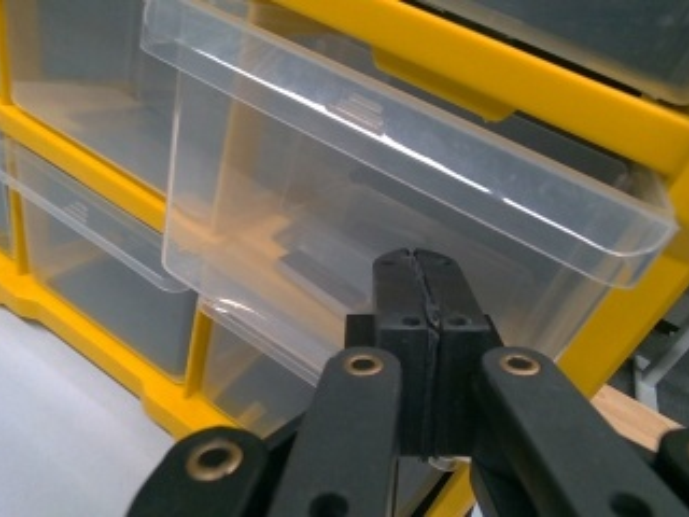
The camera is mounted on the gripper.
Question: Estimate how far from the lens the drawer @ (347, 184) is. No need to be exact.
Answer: Estimated at 5 inches.

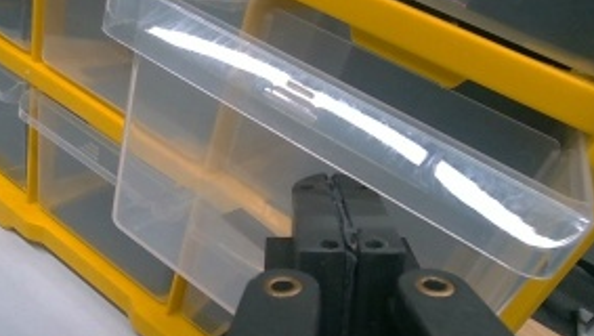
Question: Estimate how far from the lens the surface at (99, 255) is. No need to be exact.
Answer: Estimated at 10 inches.

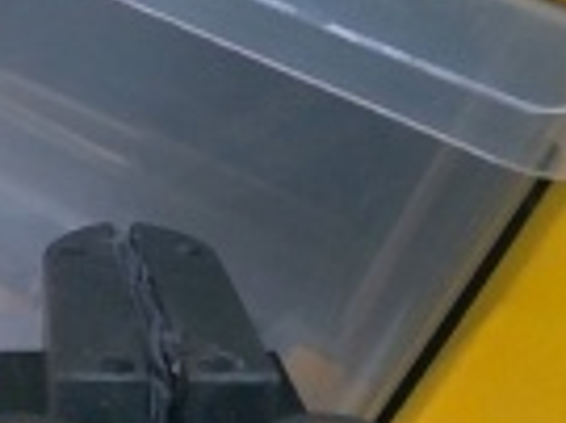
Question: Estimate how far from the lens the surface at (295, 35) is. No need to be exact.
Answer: Estimated at 4 inches.

